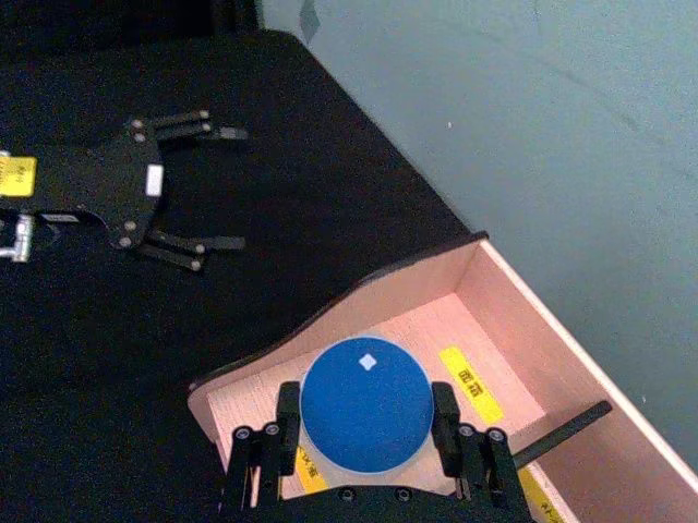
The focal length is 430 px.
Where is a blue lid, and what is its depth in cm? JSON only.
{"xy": [366, 408], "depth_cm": 15.6}
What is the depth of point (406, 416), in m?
0.15
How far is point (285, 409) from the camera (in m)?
0.15
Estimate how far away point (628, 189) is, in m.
0.29
